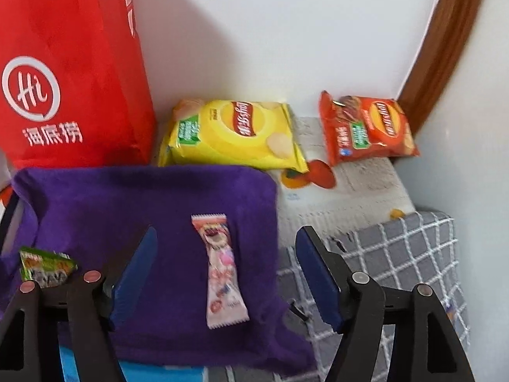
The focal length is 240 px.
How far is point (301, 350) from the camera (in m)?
0.162
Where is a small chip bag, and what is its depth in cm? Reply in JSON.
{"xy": [361, 127], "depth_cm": 32.1}
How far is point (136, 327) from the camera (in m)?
0.183
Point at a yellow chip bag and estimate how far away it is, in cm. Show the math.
Pixel: (227, 132)
Edge pixels: (170, 132), (292, 137)
Size in pixels = sqrt((292 - 170)**2 + (137 - 132)**2) = 122 px
Actual size ~ 16.0 cm
Distance from the camera = focal length * actual size / size in pixels = 240 * 16.0 / 122 = 31.5 cm
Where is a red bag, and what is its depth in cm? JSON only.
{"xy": [49, 64], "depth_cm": 16.4}
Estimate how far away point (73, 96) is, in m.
0.197
